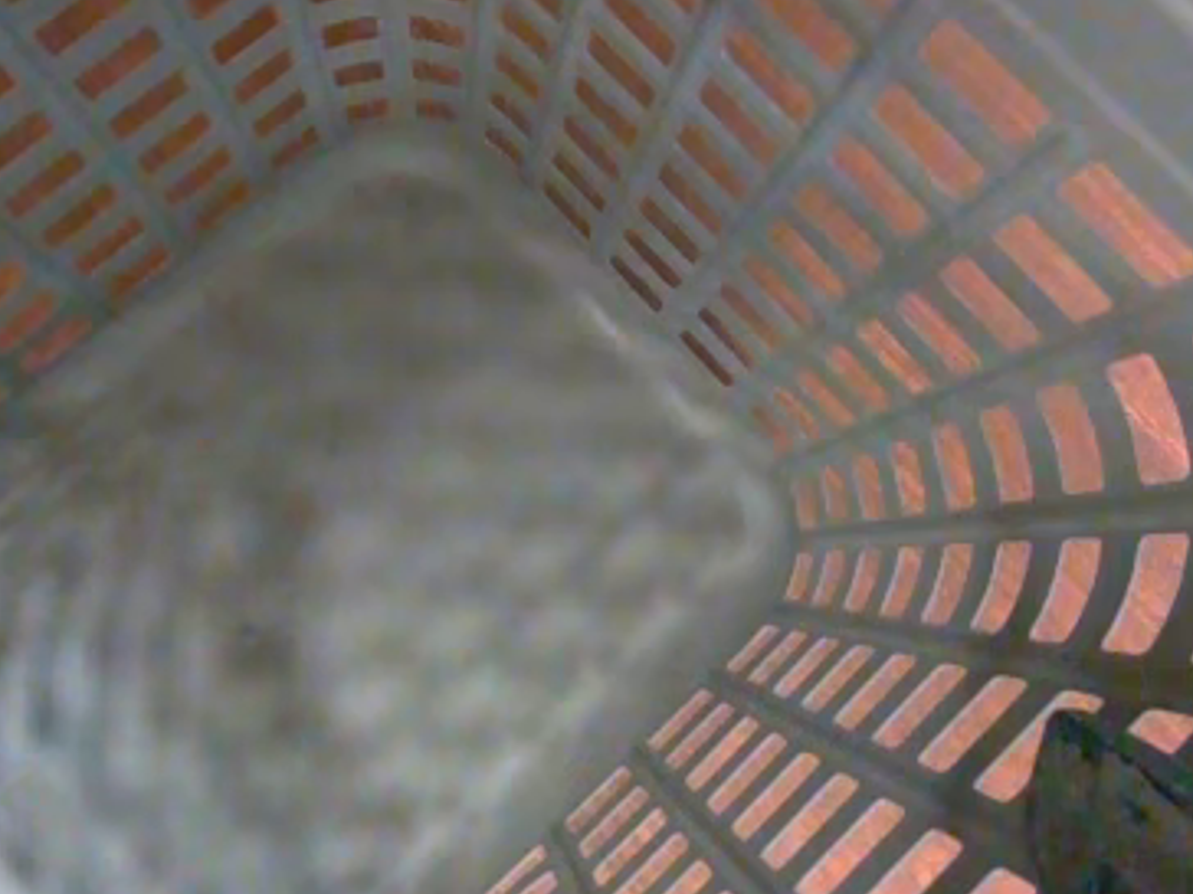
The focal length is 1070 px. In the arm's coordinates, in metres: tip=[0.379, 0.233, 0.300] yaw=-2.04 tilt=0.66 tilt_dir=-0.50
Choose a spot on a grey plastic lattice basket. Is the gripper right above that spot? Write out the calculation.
Grey plastic lattice basket: at (1030, 175)
Going straight down, the gripper lands at: (487, 661)
Error right in the picture ≈ 0.095 m
Error up in the picture ≈ 0.093 m
Picture right, in the arm's axes = (cos(yaw), sin(yaw)) = (cos(-2.04), sin(-2.04)) = (-0.452, -0.892)
Picture up, in the arm's axes = (-sin(yaw), cos(yaw)) = (0.892, -0.452)
Move = error right * picture right + error up * picture up = 0.095 * (-0.452, -0.892) + 0.093 * (0.892, -0.452) = (0.040, -0.127) m
Target = tip + move = (0.379, 0.233) + (0.040, -0.127) = (0.419, 0.106) m
Distance to move = sqrt(0.040^2 + (-0.127)^2) = 0.133 m
Lined up (within 0.02 m)? 0.133 >= 0.02, so no
